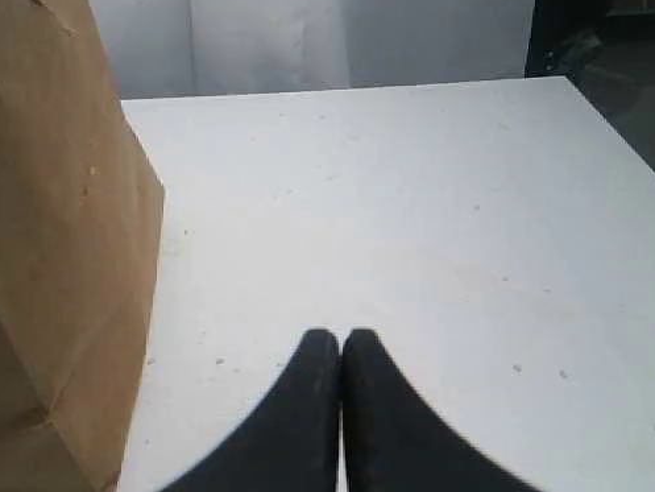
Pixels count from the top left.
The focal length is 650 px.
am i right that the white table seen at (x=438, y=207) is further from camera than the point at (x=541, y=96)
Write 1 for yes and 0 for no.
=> 0
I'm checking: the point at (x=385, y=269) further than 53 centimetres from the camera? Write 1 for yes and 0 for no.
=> 0
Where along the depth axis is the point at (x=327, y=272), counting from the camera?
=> Approx. 42.4 centimetres.
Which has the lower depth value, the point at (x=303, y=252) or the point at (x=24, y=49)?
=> The point at (x=24, y=49).
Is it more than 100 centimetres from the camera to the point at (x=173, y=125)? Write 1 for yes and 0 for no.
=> 0
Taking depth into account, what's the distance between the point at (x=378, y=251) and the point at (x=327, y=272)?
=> Approx. 4.1 centimetres.
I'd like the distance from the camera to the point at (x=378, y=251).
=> Approx. 44.0 centimetres.
